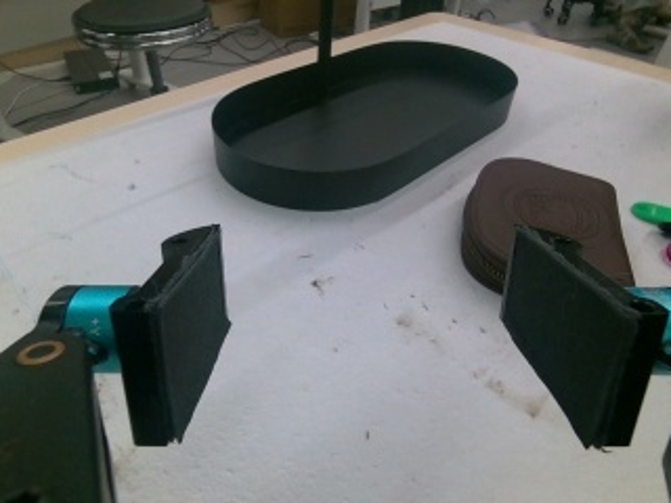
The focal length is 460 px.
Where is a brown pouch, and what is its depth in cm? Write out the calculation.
Pixel: (527, 193)
Opposite edges: (464, 227), (617, 218)
Size in pixels = sqrt((617 - 464)^2 + (227 - 218)^2) = 153 px
True size: about 9.0 cm
Distance = focal length * true size / size in pixels = 460 * 9.0 / 153 = 27.1 cm
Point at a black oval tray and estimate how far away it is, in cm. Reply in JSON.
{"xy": [338, 128], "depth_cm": 38.2}
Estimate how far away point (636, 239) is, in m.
0.28
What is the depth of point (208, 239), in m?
0.10
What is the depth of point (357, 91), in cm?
44.0
